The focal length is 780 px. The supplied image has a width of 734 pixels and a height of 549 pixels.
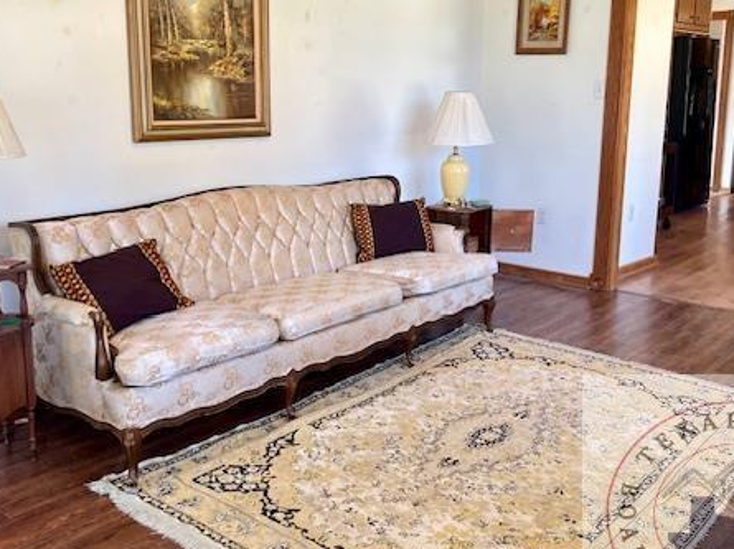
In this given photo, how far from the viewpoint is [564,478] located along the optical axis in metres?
2.83

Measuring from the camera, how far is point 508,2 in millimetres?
5668

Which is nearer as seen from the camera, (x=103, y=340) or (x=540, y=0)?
(x=103, y=340)

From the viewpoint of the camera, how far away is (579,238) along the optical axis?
5.61 meters

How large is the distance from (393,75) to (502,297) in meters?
1.68

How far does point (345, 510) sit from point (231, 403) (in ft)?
2.42

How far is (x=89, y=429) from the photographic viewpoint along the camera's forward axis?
3243 mm

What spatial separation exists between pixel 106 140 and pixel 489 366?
2.17 metres

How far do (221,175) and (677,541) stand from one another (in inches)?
110

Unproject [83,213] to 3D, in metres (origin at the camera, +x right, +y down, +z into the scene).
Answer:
(-1.30, -0.28, 3.52)

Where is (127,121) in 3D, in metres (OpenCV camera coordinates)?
(-1.14, -0.73, 3.67)

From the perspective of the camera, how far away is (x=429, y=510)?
2.62 meters

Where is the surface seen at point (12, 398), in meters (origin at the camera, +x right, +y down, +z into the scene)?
(-1.33, 0.46, 2.92)

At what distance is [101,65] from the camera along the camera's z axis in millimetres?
3524

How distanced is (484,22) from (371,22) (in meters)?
1.28

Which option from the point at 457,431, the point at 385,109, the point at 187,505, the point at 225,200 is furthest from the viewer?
the point at 385,109

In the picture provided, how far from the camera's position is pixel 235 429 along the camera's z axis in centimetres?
322

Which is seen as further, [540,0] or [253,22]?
[540,0]

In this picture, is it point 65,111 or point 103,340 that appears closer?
point 103,340

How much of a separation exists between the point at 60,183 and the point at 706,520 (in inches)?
115

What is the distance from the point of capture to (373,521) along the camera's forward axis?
2.55m

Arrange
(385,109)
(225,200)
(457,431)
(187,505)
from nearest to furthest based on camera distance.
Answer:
1. (187,505)
2. (457,431)
3. (225,200)
4. (385,109)

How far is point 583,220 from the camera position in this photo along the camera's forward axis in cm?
558
